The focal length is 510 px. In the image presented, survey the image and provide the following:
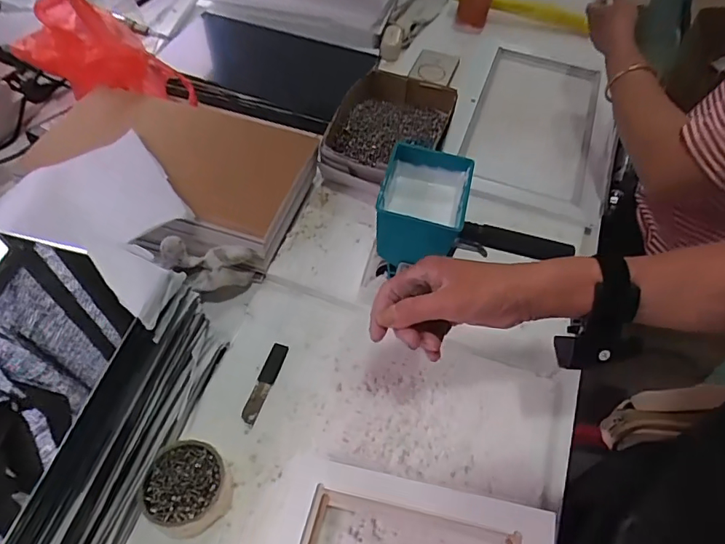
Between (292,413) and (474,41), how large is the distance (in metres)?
0.86

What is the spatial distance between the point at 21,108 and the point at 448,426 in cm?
87.1

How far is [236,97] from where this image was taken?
35.95 inches

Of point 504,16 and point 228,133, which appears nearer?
point 228,133

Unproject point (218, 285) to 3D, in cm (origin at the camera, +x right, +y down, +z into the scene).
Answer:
(-18.9, 1.8, 67.4)

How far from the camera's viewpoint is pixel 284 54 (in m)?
1.09

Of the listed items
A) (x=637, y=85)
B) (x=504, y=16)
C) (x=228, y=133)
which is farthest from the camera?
(x=504, y=16)

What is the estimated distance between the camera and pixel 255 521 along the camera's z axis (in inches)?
20.49

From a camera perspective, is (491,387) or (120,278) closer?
(120,278)

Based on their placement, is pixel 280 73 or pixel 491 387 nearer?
pixel 491 387

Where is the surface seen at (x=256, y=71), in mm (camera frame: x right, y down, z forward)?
(-245, -465, 1195)

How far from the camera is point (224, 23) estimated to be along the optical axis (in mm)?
1080

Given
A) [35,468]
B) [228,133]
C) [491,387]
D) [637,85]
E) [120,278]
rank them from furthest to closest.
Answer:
[35,468], [228,133], [637,85], [491,387], [120,278]

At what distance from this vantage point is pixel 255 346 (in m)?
0.64

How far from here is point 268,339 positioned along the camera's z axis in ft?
2.12

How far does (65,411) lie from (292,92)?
108.1cm

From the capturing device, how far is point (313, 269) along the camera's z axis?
2.305ft

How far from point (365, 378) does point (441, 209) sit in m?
0.22

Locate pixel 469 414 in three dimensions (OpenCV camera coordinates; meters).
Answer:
(0.125, 0.167, 0.596)

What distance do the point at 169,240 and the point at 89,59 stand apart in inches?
17.30

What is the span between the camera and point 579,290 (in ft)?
1.40

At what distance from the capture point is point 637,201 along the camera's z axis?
87.2 centimetres

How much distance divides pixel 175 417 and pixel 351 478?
194 mm
